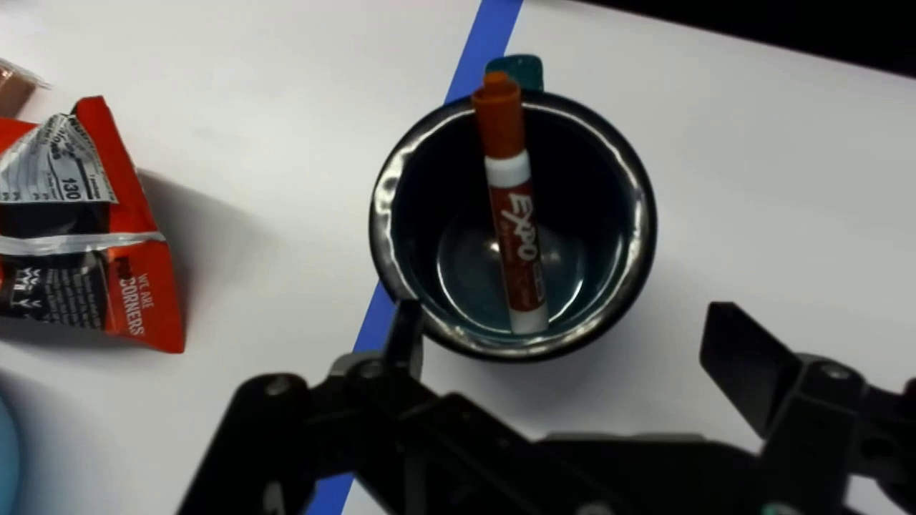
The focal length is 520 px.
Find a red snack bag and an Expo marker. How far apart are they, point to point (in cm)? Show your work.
Red snack bag: at (144, 286), depth ≈ 26.4 cm
Expo marker: at (514, 244), depth ≈ 21.6 cm
Gap across the image ≈ 18.2 cm
Depth gap = 26.4 − 21.6 = 4.8 cm
Distance = √(gap across the image² + depth gap²) = √(18.2² + 4.8²) = 18.8 cm
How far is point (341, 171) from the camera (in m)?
0.300
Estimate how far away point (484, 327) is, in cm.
25.4
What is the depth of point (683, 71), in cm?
29.2
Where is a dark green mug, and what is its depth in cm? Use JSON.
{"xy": [646, 215], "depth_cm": 18.7}
